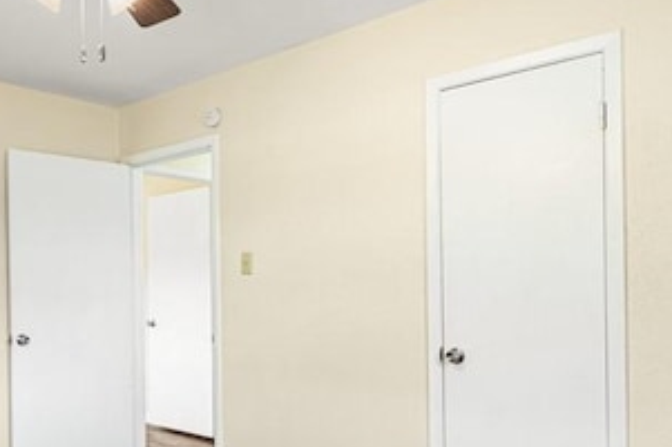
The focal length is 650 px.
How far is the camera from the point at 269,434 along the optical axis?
3.43 meters

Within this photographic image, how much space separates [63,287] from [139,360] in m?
0.75

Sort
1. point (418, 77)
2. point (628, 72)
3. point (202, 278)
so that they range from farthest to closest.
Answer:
point (202, 278), point (418, 77), point (628, 72)

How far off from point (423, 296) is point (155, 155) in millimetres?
2093

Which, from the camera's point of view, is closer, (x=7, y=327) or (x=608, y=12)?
(x=608, y=12)

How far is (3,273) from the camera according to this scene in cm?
361

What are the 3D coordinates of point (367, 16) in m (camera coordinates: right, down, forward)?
(0.11, -0.93, 3.19)

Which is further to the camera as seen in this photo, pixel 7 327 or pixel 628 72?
pixel 7 327

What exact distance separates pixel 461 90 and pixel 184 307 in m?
3.28

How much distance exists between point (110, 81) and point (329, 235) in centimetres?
169

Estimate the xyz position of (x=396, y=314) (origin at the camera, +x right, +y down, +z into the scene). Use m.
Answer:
(0.25, 0.42, 3.06)

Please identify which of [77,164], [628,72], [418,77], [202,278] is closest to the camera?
[628,72]

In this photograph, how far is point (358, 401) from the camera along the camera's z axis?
3.14 meters

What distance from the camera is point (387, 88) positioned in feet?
10.4

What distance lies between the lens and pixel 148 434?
17.2 ft

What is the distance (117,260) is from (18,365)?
951mm

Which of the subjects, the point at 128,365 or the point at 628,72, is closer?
the point at 628,72

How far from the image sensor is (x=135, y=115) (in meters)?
4.33

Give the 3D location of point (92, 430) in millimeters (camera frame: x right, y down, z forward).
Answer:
(-1562, 1326, 3873)

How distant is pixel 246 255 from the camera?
362 centimetres

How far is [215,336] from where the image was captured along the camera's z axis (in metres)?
3.72

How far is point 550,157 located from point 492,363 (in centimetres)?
84

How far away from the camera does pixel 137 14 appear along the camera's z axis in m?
2.21
